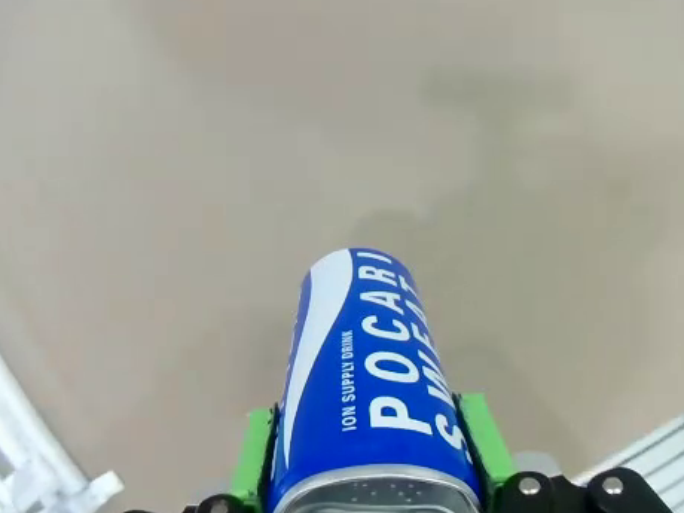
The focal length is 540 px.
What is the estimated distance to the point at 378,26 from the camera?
0.291m

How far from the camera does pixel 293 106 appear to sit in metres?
0.306

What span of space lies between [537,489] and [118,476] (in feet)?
1.225

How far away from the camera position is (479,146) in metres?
0.292

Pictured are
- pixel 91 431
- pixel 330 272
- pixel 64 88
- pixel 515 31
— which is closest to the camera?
pixel 330 272

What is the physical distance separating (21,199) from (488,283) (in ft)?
1.084

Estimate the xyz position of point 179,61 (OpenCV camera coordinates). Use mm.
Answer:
(-102, -123, 314)

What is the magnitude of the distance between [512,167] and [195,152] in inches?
7.45

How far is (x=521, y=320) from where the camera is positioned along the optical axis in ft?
0.992

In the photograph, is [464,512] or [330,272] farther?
[330,272]

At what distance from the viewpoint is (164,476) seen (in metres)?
0.365

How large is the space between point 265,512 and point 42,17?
0.377m

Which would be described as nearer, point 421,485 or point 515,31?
point 421,485

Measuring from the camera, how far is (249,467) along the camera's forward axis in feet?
0.398

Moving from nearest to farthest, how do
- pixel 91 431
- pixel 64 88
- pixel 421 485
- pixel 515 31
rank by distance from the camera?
pixel 421 485 < pixel 515 31 < pixel 64 88 < pixel 91 431

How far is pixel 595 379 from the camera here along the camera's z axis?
0.300 meters

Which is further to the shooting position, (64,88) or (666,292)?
(64,88)

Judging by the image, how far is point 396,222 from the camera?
1.005 ft

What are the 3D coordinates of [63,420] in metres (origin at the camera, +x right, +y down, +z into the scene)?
(-0.222, 0.127, 0.374)

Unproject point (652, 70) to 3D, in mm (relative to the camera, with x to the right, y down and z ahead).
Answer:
(180, -111, 266)

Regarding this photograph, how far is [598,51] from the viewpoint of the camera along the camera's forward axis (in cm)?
27.1

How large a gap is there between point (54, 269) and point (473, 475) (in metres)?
0.343

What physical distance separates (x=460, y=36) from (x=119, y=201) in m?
0.237
